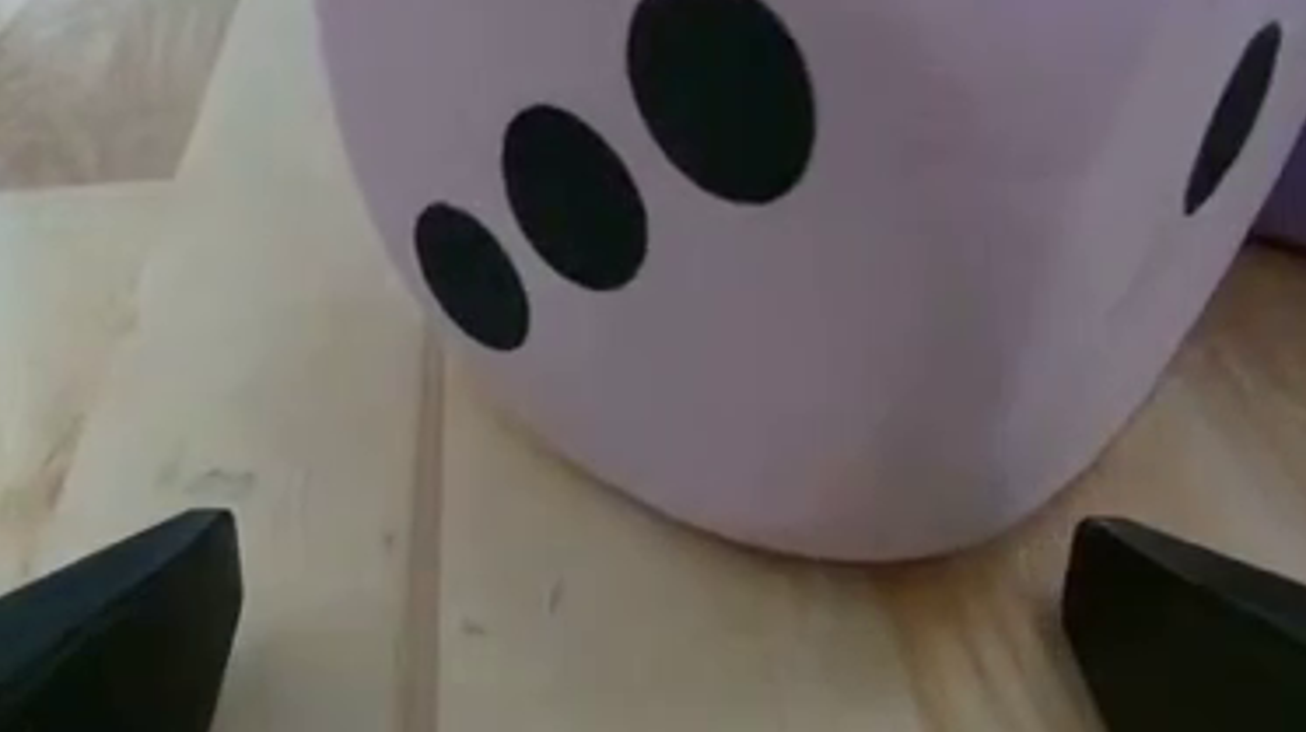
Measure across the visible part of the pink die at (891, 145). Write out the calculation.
Real span ≈ 8.9 cm
Edges: (348, 145), (1290, 145)
Span in pixels = 1290 − 348 = 942 px
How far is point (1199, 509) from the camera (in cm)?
11.7
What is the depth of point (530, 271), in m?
0.104
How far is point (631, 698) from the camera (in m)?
0.104
